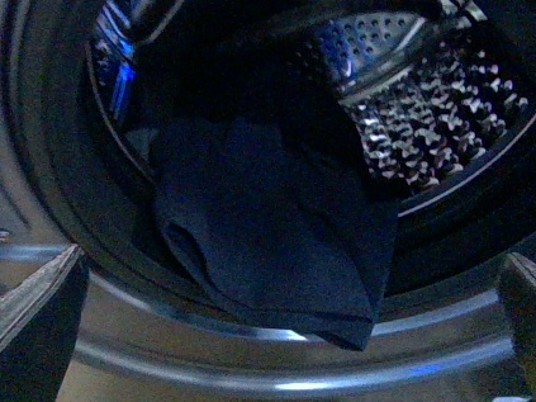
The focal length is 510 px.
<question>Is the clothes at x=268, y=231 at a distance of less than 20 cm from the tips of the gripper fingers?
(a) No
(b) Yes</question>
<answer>(a)</answer>
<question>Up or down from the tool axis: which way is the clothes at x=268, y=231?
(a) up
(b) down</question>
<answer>(b)</answer>
